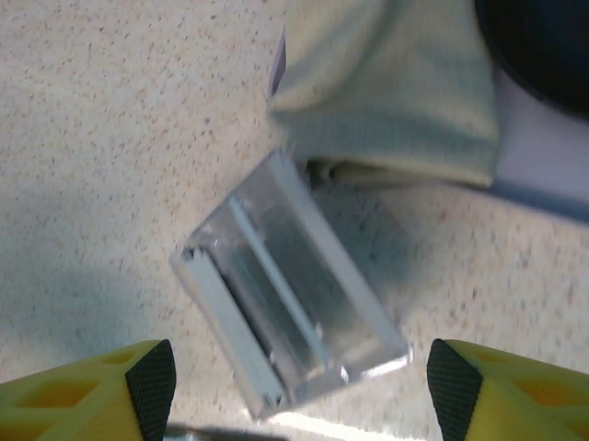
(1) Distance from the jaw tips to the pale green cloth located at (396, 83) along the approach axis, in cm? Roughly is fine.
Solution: 12 centimetres.
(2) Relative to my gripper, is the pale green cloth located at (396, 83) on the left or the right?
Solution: Right.
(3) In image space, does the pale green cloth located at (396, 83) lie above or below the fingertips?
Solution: Above.
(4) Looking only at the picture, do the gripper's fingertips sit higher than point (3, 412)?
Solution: Yes.
